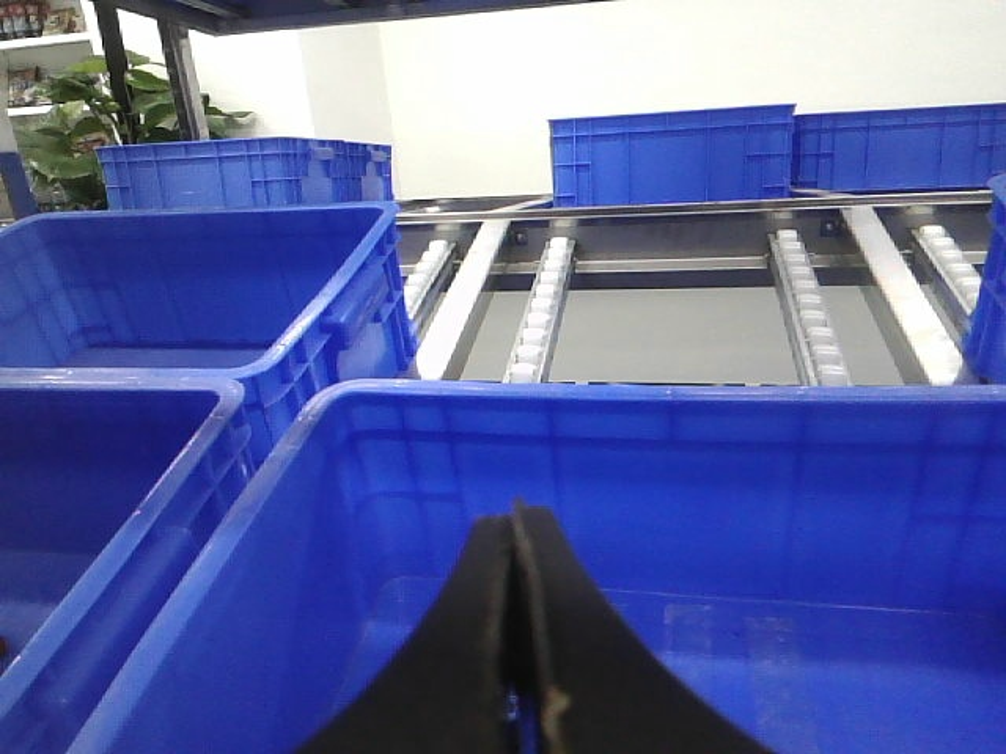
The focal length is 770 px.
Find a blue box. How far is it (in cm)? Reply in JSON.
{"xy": [123, 472], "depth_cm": 53.8}
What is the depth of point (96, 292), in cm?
85.9
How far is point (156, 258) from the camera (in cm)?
82.1
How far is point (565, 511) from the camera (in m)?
0.48
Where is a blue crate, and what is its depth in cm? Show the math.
Pixel: (700, 156)
Edges: (554, 162), (789, 151)
Apparent span = sqrt((789 - 554)^2 + (162 - 151)^2) = 235 px
Actual span ≈ 38.9 cm
Depth = focal length * actual span / apparent span = 770 * 38.9 / 235 = 127.5 cm
